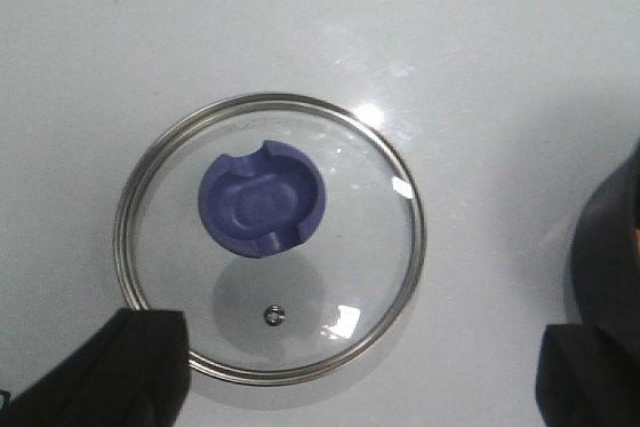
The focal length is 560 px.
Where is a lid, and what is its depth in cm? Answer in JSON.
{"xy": [270, 222], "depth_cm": 26.6}
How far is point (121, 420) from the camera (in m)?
0.076
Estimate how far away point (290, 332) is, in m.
0.300
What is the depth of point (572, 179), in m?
0.334
